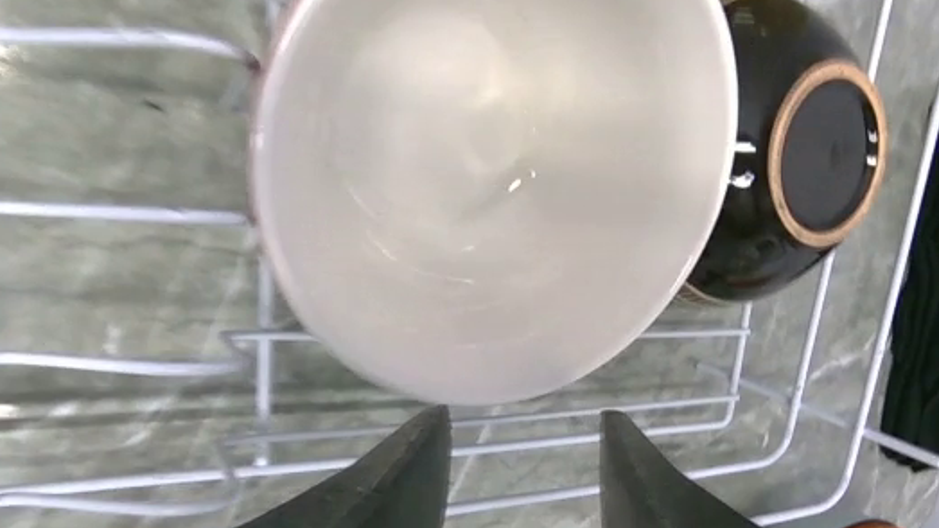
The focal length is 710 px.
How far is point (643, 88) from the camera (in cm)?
16.1
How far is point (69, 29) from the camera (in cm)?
17.7
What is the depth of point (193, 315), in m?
0.210
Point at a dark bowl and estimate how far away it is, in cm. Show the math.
Location: (810, 135)
Endpoints: (776, 290), (809, 8)
Apparent size = sqrt((809 - 776)**2 + (290 - 8)**2) = 284 px
Actual size ~ 8.7 cm
Depth = focal length * actual size / apparent size = 710 * 8.7 / 284 = 21.7 cm
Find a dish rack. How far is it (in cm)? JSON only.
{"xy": [252, 347], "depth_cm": 22.2}
